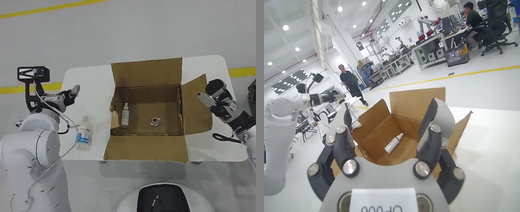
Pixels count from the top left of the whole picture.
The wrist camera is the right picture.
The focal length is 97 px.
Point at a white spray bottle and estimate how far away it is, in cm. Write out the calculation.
Pixel: (394, 144)
Edge pixels: (386, 151), (402, 133)
Apparent size = √((402 − 386)² + (151 − 133)²) = 24 px
True size ≈ 13.5 cm
Distance = focal length × true size ÷ apparent size = 97 × 13.5 ÷ 24 = 54.6 cm
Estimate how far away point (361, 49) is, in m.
6.671
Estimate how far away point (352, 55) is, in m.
5.364
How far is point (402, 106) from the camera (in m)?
0.442
